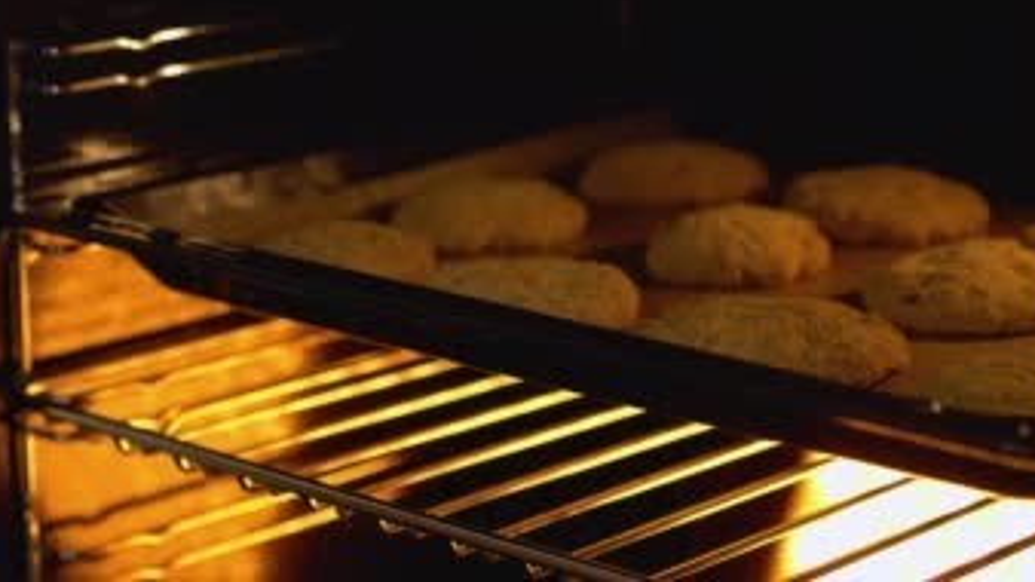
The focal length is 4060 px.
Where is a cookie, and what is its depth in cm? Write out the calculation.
Location: (788, 335)
Endpoints: (638, 326), (907, 353)
Span in pixels = sqrt((907 - 638)**2 + (353 - 326)**2) = 270 px
Real span ~ 9.9 cm
Depth = focal length * real span / span in pixels = 4060 * 9.9 / 270 = 148.9 cm
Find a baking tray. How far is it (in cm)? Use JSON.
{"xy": [546, 338], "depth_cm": 140.4}
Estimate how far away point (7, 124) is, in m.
1.555
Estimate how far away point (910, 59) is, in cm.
165.3
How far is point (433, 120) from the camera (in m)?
1.744
